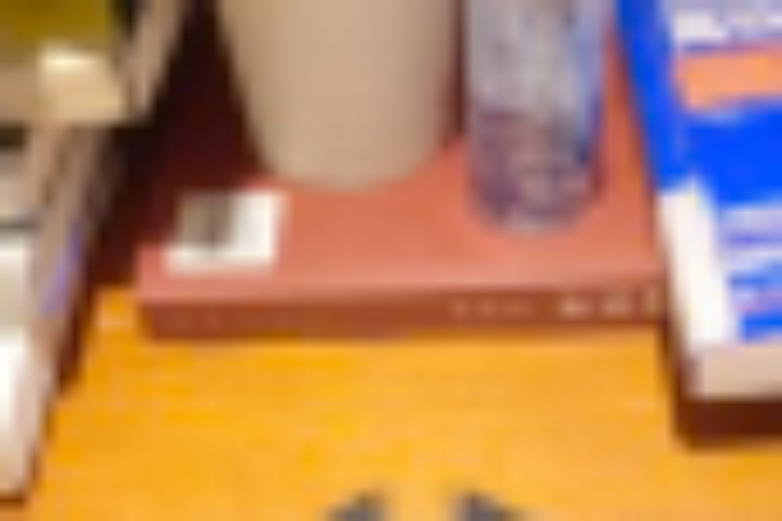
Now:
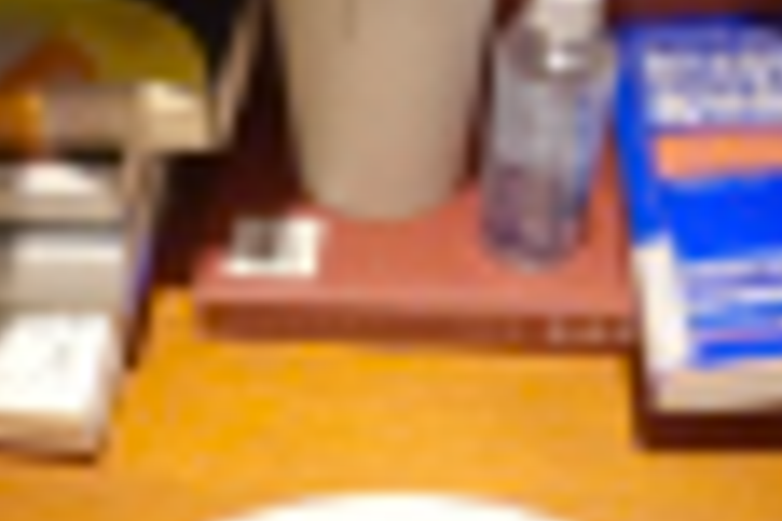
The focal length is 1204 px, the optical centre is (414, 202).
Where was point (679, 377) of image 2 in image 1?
[723, 352]
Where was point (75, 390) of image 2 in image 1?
out of view
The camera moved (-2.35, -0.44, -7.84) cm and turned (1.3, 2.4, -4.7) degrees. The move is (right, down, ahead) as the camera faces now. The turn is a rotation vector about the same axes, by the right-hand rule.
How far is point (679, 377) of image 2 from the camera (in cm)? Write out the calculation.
Same point in image 1: (723, 352)
Lens distortion: too large to triangulate
Depth ≈ 38.3 cm
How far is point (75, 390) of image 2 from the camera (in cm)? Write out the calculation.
Same point in image 1: out of view, so can't triangulate
Depth ≈ 39.0 cm
